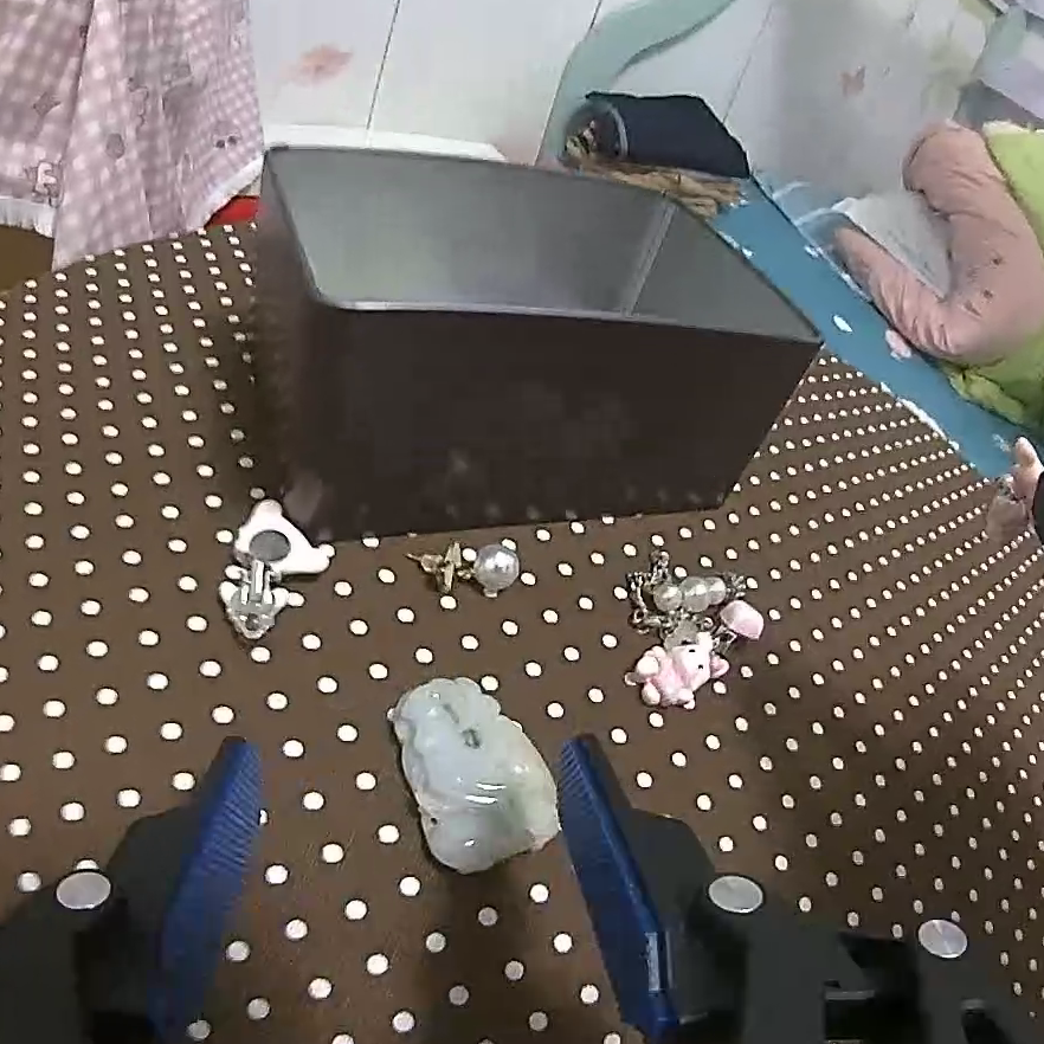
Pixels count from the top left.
Suppose a bug flipped the camera feed horizontally. Would the pearl earring then show up to the right or left of the white charm? left
If x increases rightward in the image, is the image x of the pale green jade pendant minus the image x of the white charm negative or positive? positive
